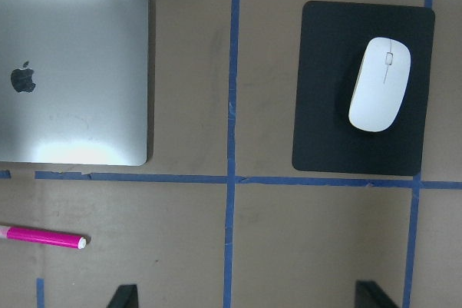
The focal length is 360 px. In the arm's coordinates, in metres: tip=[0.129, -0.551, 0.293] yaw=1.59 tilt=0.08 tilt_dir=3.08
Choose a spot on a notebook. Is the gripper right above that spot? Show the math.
Notebook: pixel (56, 78)
Spot straight below the gripper: (227, 198)
Offset right in the picture ~ -0.206 m
Offset up in the picture ~ 0.155 m
Picture right, in the arm's axes = (cos(yaw), sin(yaw)) = (cos(1.59), sin(1.59)) = (-0.019, 1.000)
Picture up, in the arm's axes = (-sin(yaw), cos(yaw)) = (-1.000, -0.019)
Move = offset right * picture right + offset up * picture up = -0.206 * (-0.019, 1.000) + 0.155 * (-1.000, -0.019) = (-0.151, -0.209) m
Goal = tip + move = (0.129, -0.551) + (-0.151, -0.209) = (-0.022, -0.760) m
Distance to move = sqrt((-0.151)**2 + (-0.209)**2) = 0.258 m
Lined up (within 0.02 m)? 0.258 >= 0.02, so no
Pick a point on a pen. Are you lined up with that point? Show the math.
Pen: pixel (33, 235)
Spot straight below the gripper: (227, 198)
Offset right in the picture ~ -0.247 m
Offset up in the picture ~ -0.040 m
Picture right, in the arm's axes = (cos(yaw), sin(yaw)) = (cos(1.59), sin(1.59)) = (-0.019, 1.000)
Picture up, in the arm's axes = (-sin(yaw), cos(yaw)) = (-1.000, -0.019)
Move = offset right * picture right + offset up * picture up = -0.247 * (-0.019, 1.000) + (-0.040) * (-1.000, -0.019) = (0.045, -0.246) m
Goal = tip + move = (0.129, -0.551) + (0.045, -0.246) = (0.174, -0.797) m
Distance to move = sqrt(0.045**2 + (-0.246)**2) = 0.250 m
Lined up (within 0.02 m)? 0.250 >= 0.02, so no
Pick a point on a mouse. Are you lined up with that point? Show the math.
Mouse: pixel (379, 84)
Spot straight below the gripper: (227, 198)
Offset right in the picture ~ 0.184 m
Offset up in the picture ~ 0.137 m
Picture right, in the arm's axes = (cos(yaw), sin(yaw)) = (cos(1.59), sin(1.59)) = (-0.019, 1.000)
Picture up, in the arm's axes = (-sin(yaw), cos(yaw)) = (-1.000, -0.019)
Move = offset right * picture right + offset up * picture up = 0.184 * (-0.019, 1.000) + 0.137 * (-1.000, -0.019) = (-0.140, 0.181) m
Goal = tip + move = (0.129, -0.551) + (-0.140, 0.181) = (-0.011, -0.370) m
Distance to move = sqrt((-0.140)**2 + 0.181**2) = 0.229 m
Lined up (within 0.02 m)? 0.229 >= 0.02, so no
